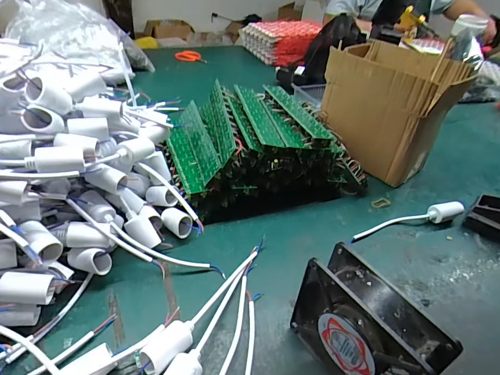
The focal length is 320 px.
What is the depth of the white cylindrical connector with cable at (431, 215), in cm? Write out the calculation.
Endpoints: (353, 236), (464, 211)
Real span ≈ 16.8 cm
Span in the image = sqrt((464 - 353)^2 + (236 - 211)^2) = 114 px
Distance = focal length * real span / span in the image = 320 * 16.8 / 114 = 47.2 cm
